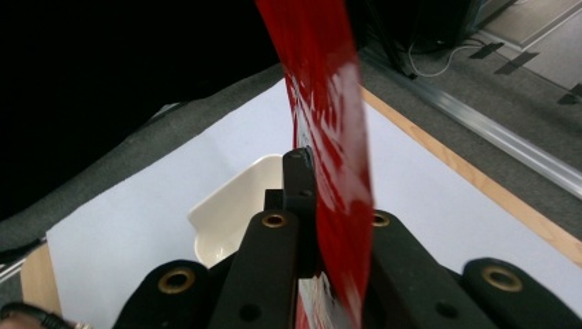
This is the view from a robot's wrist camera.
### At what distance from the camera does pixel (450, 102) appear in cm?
123.8 cm

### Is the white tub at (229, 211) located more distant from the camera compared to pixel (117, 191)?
No

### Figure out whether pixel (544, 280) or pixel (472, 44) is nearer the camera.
Pixel (544, 280)

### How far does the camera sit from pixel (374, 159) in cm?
41.3 cm

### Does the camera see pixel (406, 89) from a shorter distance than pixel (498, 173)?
No

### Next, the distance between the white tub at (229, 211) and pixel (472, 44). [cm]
154.5 cm

